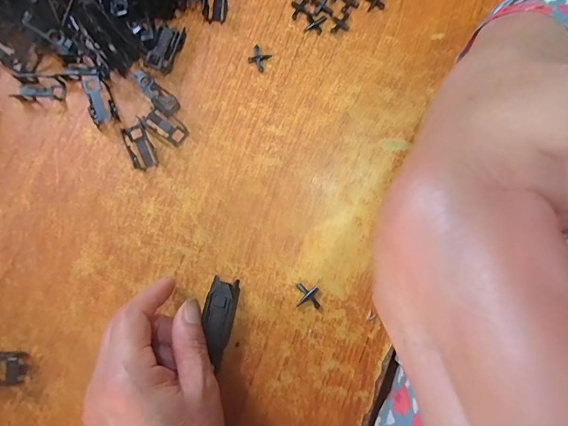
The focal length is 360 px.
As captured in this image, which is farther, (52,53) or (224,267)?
(52,53)

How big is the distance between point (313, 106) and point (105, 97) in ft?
0.580

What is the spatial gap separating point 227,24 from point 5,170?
0.739 feet

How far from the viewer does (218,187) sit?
291 millimetres

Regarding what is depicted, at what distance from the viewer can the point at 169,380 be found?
212mm

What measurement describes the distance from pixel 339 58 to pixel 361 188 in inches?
4.59

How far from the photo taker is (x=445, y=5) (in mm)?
315

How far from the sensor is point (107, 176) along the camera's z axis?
0.295 m

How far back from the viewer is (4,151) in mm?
300

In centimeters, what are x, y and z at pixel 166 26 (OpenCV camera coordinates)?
(-10.2, -16.1, 30.9)

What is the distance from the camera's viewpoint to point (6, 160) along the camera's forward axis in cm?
29.8

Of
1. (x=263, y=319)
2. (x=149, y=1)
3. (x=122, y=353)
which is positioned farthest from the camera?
(x=149, y=1)

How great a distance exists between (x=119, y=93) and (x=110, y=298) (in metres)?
0.172

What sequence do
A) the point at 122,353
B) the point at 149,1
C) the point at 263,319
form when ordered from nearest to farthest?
the point at 122,353
the point at 263,319
the point at 149,1

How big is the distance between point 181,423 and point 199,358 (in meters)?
0.039

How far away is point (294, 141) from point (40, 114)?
218mm

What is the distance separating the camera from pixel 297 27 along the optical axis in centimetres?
31.4

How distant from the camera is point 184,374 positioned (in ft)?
0.732

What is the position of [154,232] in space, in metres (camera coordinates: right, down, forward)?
(-0.104, 0.016, 0.286)

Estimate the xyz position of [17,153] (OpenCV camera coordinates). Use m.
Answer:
(-0.223, -0.050, 0.299)

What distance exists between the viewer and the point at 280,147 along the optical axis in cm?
29.6

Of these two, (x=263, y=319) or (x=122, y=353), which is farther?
(x=263, y=319)
